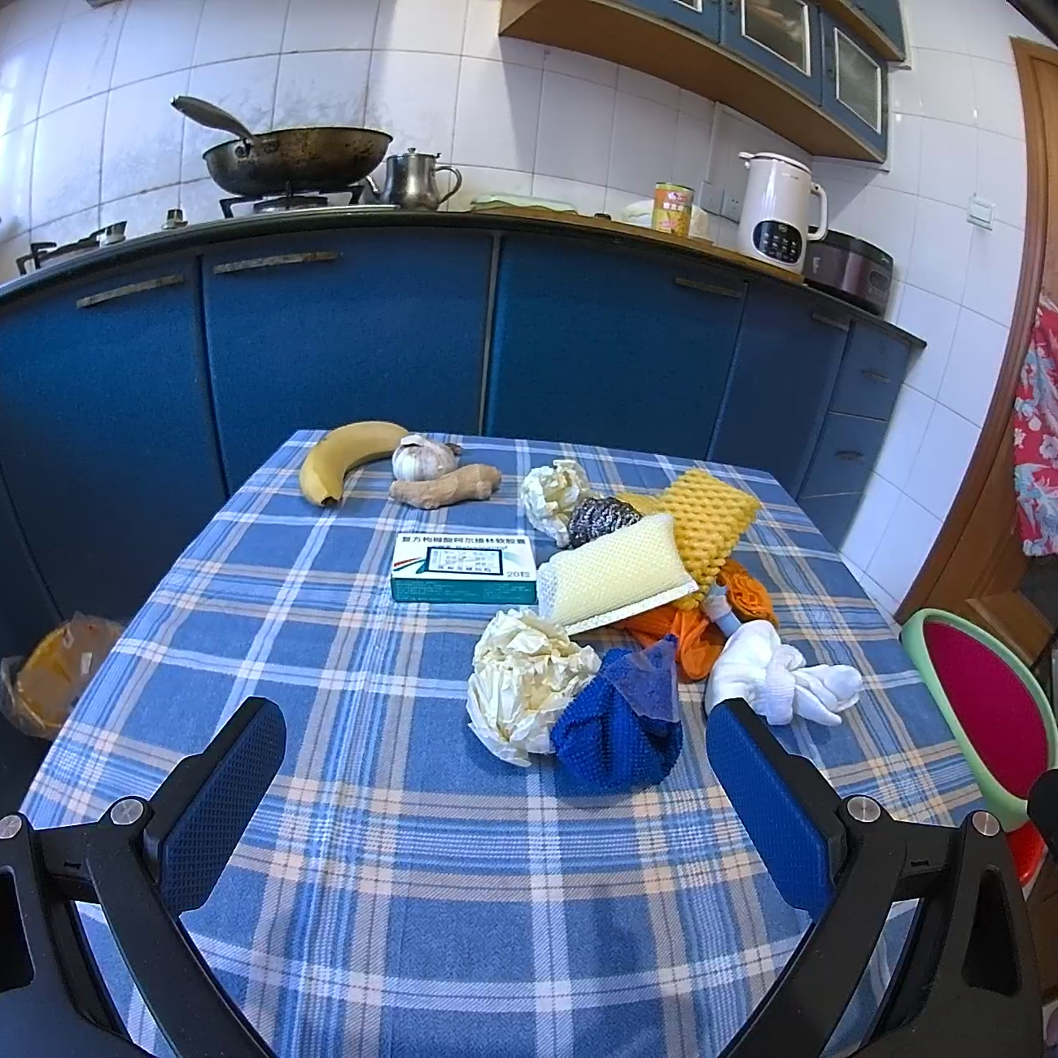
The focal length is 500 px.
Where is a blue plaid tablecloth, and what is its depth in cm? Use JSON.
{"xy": [350, 815], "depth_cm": 18.9}
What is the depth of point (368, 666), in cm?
26.2
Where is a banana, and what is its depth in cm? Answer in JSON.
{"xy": [342, 461], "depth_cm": 41.8}
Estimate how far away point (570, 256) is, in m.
0.610
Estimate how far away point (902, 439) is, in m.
1.094
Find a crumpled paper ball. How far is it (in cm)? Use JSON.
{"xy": [525, 684], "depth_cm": 20.9}
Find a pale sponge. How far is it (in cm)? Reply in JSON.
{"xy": [622, 574], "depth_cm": 27.2}
